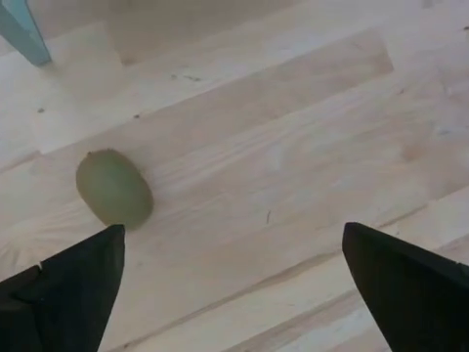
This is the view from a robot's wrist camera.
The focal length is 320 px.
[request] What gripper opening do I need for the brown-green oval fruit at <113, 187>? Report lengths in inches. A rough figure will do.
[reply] Approx. 2 inches
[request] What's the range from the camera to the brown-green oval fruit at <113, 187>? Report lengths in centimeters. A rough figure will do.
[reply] Approx. 24 centimeters
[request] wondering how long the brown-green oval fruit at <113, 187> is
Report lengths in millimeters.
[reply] Approx. 69 millimeters
